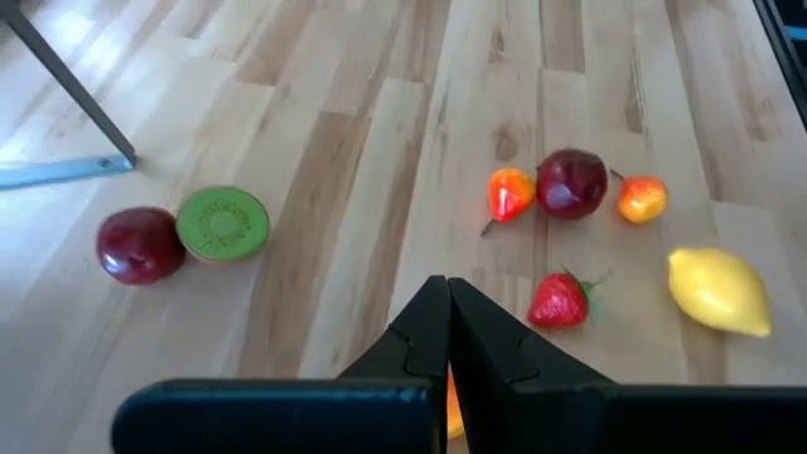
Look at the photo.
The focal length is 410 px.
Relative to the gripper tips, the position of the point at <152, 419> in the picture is lower.
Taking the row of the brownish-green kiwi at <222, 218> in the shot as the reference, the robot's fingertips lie below it.
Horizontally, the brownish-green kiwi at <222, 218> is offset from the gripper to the left.
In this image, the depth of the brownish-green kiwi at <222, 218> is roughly 0.243 m.
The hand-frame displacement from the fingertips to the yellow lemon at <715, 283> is 0.168 m right, 0.053 m down and 0.112 m forward.
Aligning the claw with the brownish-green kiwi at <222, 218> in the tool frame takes 0.120 m left and 0.021 m down.
